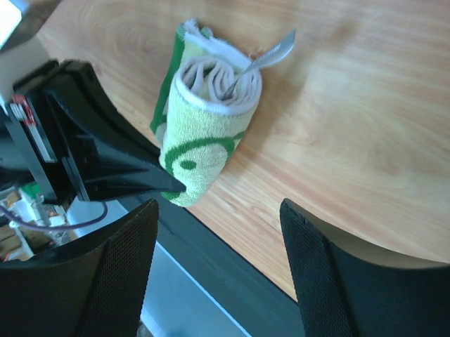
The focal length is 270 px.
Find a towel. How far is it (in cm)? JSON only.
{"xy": [199, 128], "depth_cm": 17.2}
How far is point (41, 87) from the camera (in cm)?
16.3
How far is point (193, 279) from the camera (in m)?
0.400
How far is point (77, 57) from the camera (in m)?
0.385
